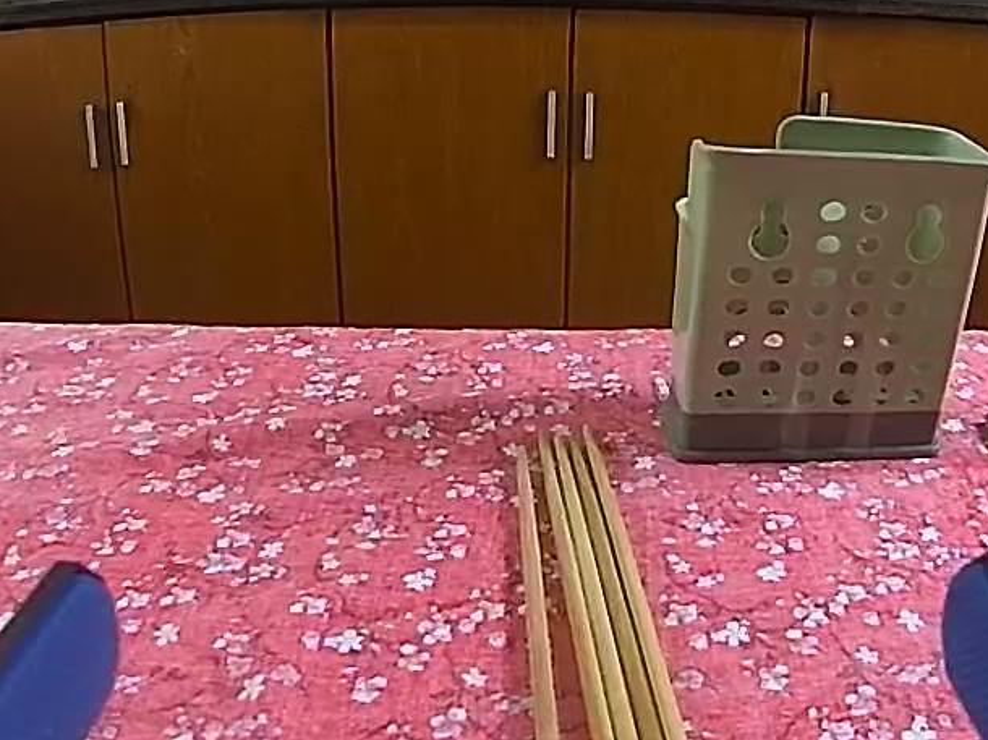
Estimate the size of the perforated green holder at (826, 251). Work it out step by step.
True size ~ 15.6 cm
Opposite edges: (816, 459), (844, 119)
Apparent size = sqrt((844 - 816)**2 + (459 - 119)**2) = 341 px
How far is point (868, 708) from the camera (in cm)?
28.6
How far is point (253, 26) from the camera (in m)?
1.48
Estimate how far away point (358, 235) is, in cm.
161.1
